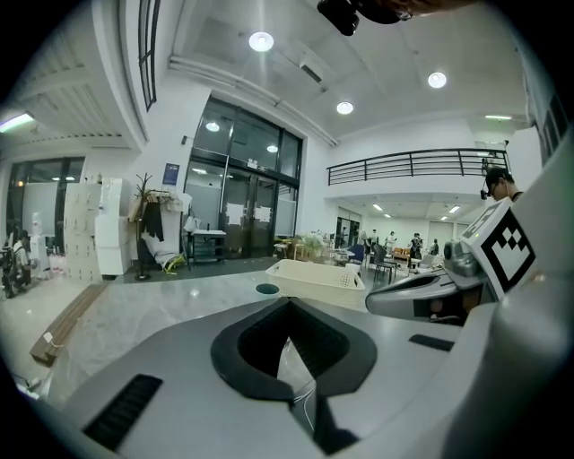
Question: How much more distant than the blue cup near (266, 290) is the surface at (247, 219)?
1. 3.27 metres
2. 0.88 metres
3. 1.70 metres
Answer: 1

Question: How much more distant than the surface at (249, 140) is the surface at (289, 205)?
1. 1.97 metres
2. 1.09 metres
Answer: 2

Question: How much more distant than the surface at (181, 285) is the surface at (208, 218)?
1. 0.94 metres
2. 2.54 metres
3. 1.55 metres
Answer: 2

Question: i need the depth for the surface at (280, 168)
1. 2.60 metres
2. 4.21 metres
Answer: 2

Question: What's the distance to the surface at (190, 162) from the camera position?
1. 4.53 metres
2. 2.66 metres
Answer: 2

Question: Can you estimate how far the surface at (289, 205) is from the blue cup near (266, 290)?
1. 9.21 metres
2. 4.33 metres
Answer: 2

